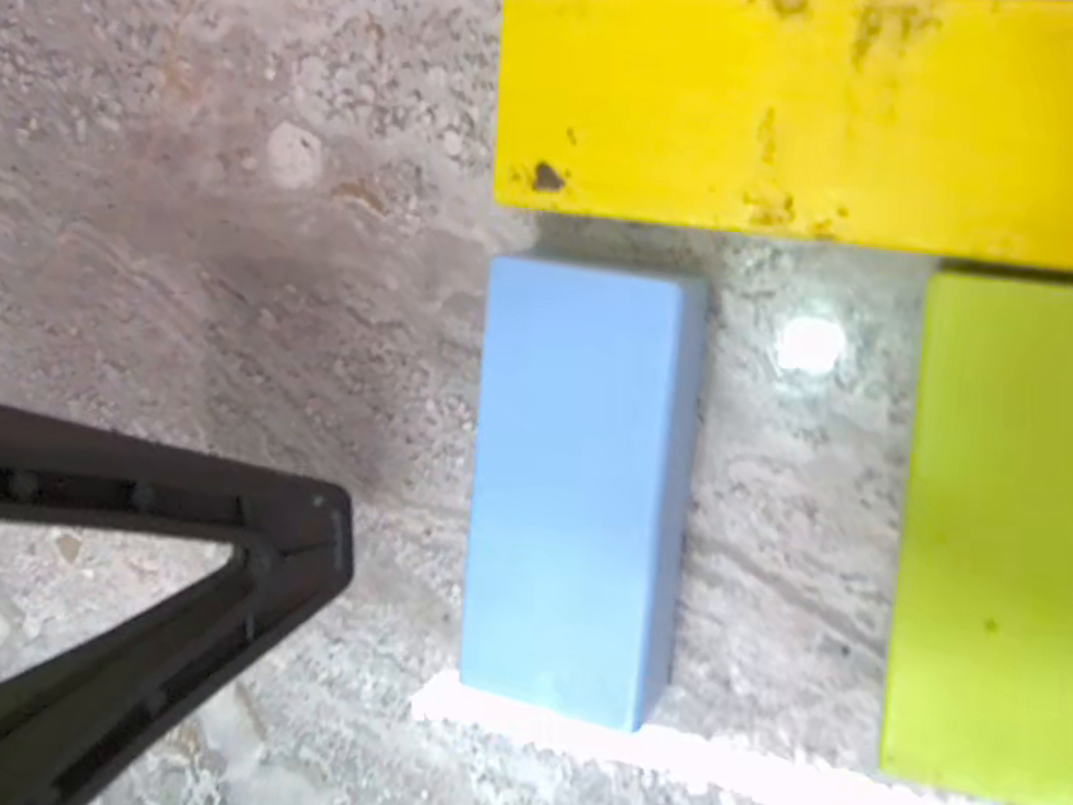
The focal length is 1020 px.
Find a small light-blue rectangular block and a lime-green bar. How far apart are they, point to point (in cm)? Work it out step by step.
Small light-blue rectangular block: pixel (594, 335), depth ≈ 13.8 cm
Lime-green bar: pixel (1060, 367), depth ≈ 11.9 cm
Difference across the image ≈ 5.5 cm
Depth difference = 13.8 − 11.9 = 1.9 cm
Straight-line distance = √(difference across the image² + depth difference²) = √(5.5² + 1.9²) = 5.8 cm
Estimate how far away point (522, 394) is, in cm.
14.2
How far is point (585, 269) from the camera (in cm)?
13.8
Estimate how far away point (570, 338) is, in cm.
13.9
